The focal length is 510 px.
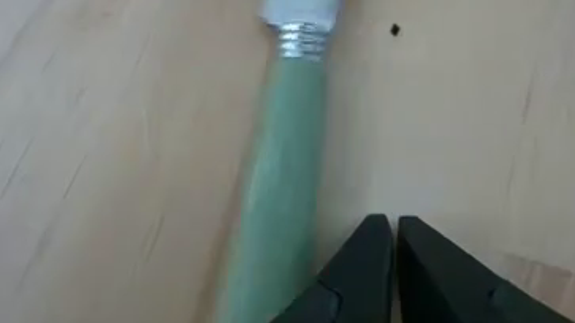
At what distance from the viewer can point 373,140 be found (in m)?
0.116

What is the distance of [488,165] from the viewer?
0.115 meters

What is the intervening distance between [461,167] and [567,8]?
5.2 cm

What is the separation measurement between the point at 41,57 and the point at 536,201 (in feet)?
0.381

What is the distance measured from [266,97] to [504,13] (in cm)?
6.3

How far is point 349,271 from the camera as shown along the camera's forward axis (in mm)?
77

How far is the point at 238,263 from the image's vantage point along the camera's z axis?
0.106 metres

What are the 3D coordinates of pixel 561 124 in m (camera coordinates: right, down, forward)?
(0.066, -0.009, 0.117)

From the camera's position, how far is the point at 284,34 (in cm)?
11.8

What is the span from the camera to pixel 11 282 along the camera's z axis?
0.109 m

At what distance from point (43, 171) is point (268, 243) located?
0.050 m

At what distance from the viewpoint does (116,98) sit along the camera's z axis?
11.7cm

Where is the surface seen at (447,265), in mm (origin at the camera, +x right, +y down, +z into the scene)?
(25, 16, 77)

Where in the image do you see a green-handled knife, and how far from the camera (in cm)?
(284, 159), 11.0 cm

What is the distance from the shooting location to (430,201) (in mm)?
113
